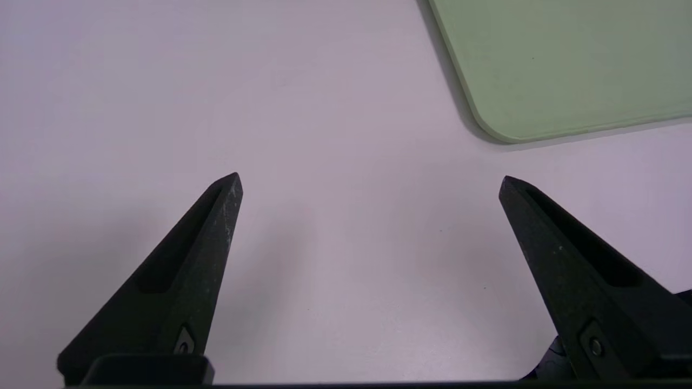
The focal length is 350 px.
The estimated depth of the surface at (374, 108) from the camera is 29.0cm.
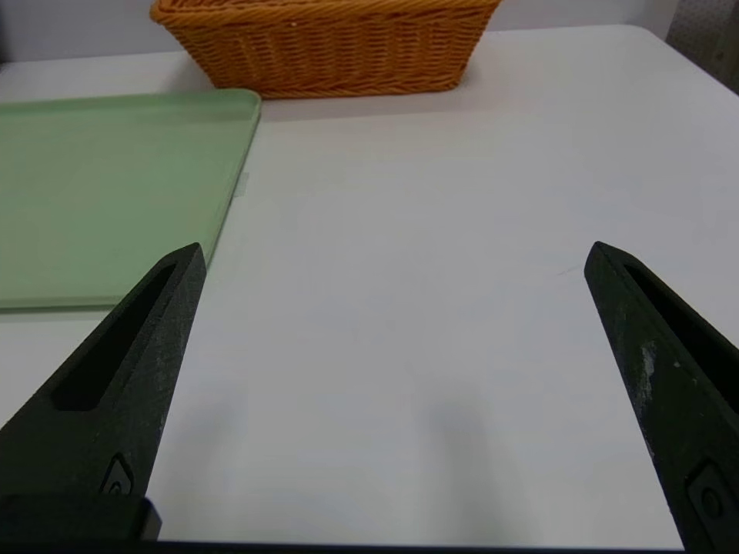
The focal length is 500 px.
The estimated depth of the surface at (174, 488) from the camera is 19.0cm.
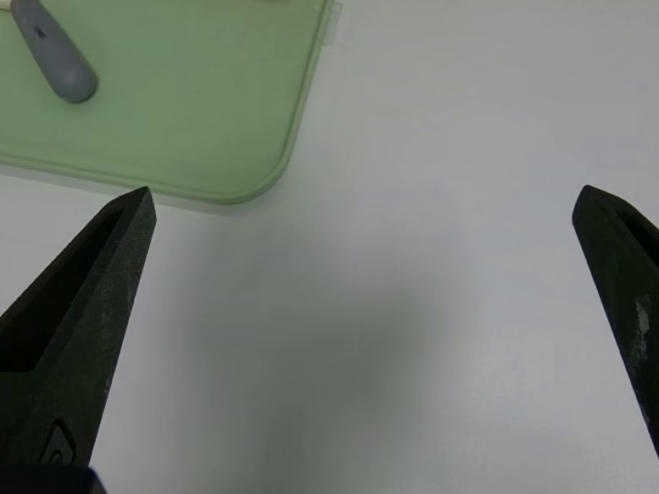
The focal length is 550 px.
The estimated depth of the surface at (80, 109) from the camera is 30.6cm.
